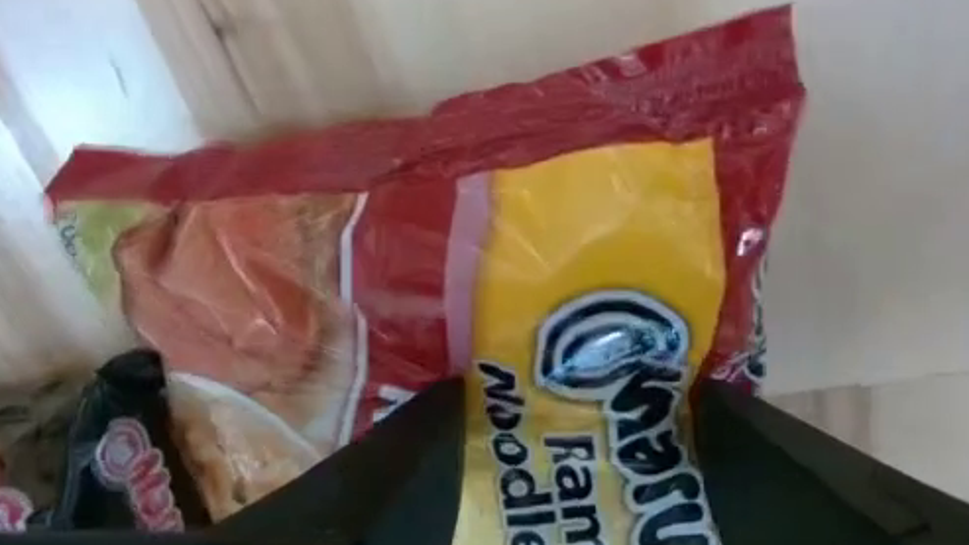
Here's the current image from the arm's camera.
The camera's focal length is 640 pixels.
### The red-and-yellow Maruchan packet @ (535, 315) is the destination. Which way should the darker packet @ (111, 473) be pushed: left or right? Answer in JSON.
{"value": "right"}

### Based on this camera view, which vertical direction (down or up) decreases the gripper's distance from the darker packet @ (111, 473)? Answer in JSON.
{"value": "down"}

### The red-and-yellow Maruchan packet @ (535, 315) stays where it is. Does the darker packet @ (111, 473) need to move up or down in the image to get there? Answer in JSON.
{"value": "up"}

